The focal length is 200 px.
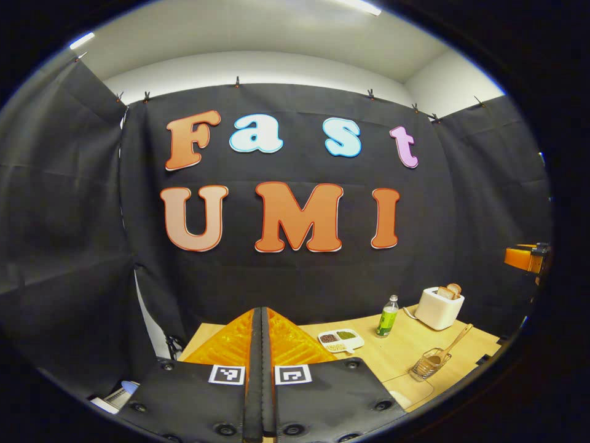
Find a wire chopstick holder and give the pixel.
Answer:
(429, 364)

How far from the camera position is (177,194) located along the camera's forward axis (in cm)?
73.5

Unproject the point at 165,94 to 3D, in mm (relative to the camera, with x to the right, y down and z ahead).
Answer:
(-682, -844, 706)

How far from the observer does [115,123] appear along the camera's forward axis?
57.2 cm

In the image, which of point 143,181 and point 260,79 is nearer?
point 143,181

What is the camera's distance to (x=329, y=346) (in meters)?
0.569

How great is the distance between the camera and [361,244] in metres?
0.844

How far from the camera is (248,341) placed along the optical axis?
92 mm

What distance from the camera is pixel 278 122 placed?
31.54 inches

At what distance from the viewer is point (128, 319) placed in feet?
1.861

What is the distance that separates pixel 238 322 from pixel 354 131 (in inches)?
39.14

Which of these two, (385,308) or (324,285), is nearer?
(385,308)

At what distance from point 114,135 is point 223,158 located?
646mm

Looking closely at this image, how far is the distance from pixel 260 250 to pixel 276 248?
2.58 inches

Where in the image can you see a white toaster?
(439, 307)

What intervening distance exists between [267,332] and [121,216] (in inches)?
39.21

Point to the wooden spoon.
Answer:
[454, 343]

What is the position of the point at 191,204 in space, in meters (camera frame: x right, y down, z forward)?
(-0.435, -0.084, 0.745)

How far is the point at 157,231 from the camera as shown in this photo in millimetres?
766
